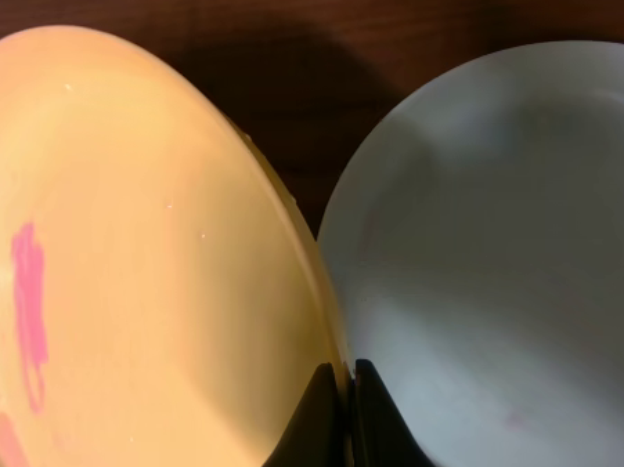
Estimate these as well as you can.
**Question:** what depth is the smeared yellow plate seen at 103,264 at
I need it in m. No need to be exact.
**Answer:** Approx. 0.15 meters.

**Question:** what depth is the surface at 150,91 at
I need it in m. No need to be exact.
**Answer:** Approx. 0.12 meters.

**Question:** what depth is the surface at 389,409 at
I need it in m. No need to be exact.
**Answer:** Approx. 0.07 meters.

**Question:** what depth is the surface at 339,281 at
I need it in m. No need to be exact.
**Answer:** Approx. 0.17 meters.

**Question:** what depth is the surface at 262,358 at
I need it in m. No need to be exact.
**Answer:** Approx. 0.12 meters.

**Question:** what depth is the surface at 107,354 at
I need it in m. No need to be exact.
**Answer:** Approx. 0.15 meters.

